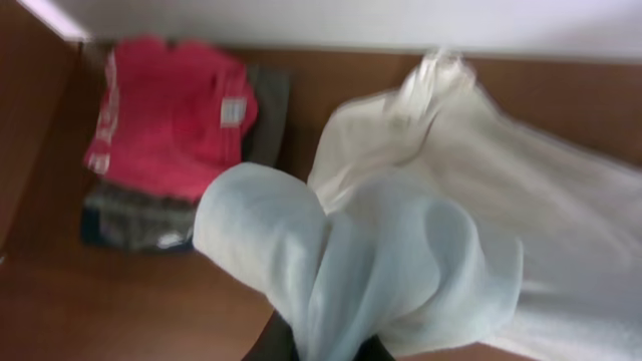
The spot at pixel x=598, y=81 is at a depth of 48.6 centimetres.
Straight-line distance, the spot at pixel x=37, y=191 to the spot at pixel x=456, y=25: 71.9 centimetres.
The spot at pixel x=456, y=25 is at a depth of 47.2 centimetres.
